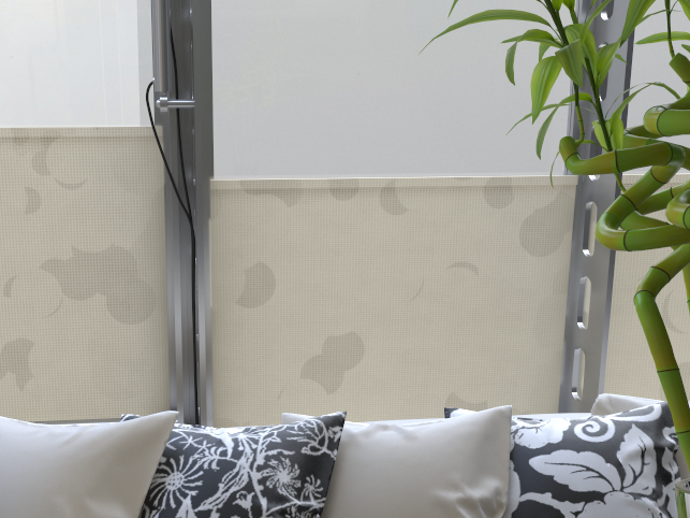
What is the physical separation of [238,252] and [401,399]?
903mm

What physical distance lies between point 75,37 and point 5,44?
0.82 feet

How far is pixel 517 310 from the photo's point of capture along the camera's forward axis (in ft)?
12.7

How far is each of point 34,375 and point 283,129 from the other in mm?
1336

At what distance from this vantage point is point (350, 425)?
7.89 feet

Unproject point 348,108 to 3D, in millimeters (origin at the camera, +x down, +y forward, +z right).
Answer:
(-571, 3659, 10)

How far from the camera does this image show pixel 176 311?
346 cm

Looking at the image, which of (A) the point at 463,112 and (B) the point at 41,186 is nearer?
(B) the point at 41,186

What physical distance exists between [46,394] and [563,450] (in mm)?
2100

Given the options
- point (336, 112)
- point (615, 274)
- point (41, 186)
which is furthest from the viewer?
point (615, 274)

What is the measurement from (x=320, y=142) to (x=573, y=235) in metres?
1.09

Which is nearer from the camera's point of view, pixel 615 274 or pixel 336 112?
pixel 336 112

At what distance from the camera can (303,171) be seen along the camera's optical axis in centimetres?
367

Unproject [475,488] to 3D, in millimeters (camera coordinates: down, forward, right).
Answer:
(534, 2219, 305)

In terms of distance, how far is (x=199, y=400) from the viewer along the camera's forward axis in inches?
145

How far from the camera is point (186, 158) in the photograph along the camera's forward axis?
11.6 feet

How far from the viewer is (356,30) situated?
3.61 meters

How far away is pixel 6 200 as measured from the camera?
3.41 metres

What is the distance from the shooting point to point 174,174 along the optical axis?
337 centimetres

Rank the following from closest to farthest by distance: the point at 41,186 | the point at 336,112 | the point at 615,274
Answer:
the point at 41,186
the point at 336,112
the point at 615,274

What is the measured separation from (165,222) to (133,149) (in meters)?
0.30

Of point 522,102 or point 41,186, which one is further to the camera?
point 522,102

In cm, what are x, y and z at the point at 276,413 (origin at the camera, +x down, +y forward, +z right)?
(62, 377, -27)
